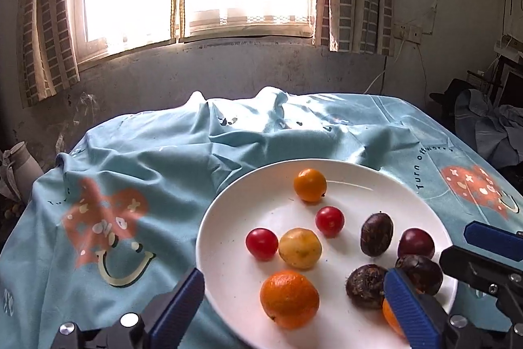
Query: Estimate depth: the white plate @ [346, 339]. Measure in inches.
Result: Its depth is about 6.9 in.
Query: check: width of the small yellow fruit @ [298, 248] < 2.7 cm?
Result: no
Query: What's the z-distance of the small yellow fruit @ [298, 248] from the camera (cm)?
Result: The camera is 21.4 cm from the small yellow fruit @ [298, 248].
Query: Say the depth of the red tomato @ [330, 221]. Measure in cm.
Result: It's about 24.5 cm away.
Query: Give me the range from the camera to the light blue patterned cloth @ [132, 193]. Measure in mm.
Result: About 258 mm from the camera.
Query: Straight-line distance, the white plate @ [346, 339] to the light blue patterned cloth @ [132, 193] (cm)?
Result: It's about 28.0 cm.
